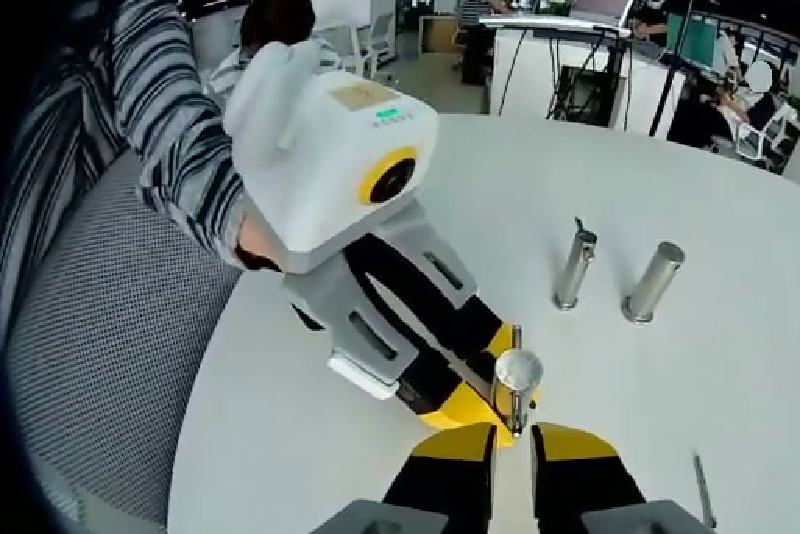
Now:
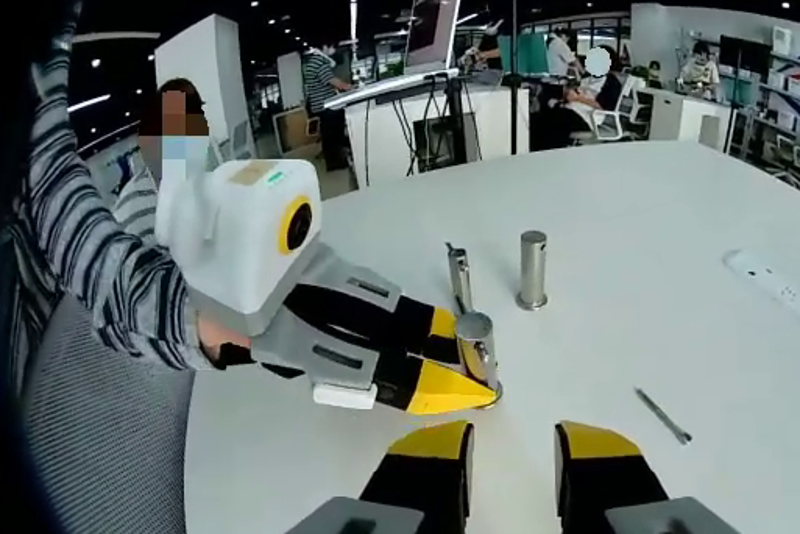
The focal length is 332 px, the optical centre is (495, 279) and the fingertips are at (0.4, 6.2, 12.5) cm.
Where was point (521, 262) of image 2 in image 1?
[647, 270]
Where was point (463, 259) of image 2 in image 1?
[591, 247]
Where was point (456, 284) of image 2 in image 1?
[567, 273]
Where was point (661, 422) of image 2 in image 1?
[700, 499]
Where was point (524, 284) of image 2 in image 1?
[638, 293]
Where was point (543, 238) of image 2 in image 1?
[681, 257]
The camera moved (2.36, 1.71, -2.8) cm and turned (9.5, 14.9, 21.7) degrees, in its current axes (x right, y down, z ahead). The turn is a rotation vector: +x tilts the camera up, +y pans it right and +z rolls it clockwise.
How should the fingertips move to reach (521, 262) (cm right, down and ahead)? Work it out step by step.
Match in image 1: (647, 270)
Lens distortion: too large to triangulate
Depth ≈ 25.7 cm
Right of the camera = (x - centre x) × depth / focal length = (521 - 495) × 25.7 / 332 = 2.0 cm
Down from the camera = (y - centre y) × depth / focal length = (262 - 279) × 25.7 / 332 = -1.3 cm
Offset = (right, down, depth) - fingertips = (2.0, -1.3, 25.7) - (0.4, 6.2, 12.5) = (1.6, -7.5, 13.2) cm
Between the fingers? no
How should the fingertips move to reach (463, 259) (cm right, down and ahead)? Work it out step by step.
Match in image 1: (591, 247)
Lens distortion: small
Corrected for the turn = (591, 247) rotated by (-9.5, -14.9, -21.7) degrees = (496, 285)
Parallax in x = 496 - 463 = 33 px
Pixels from centre = 496 - 495 = 1 px
Depth = (focal length × move right - pixels from centre × move ahead) / parallax = (332 × 2.36 - 1 × (-2.8)) / 33 = (783.52 - (-2.8)) / 33 = 786.32 / 33 = 23.8 cm
Right of the camera = (x - centre x) × depth / focal length = (463 - 495) × 23.8 / 332 = -2.3 cm
Down from the camera = (y - centre y) × depth / focal length = (259 - 279) × 23.8 / 332 = -1.4 cm
Offset = (right, down, depth) - fingertips = (-2.3, -1.4, 23.8) - (0.4, 6.2, 12.5) = (-2.7, -7.6, 11.3) cm
Between the fingers? no
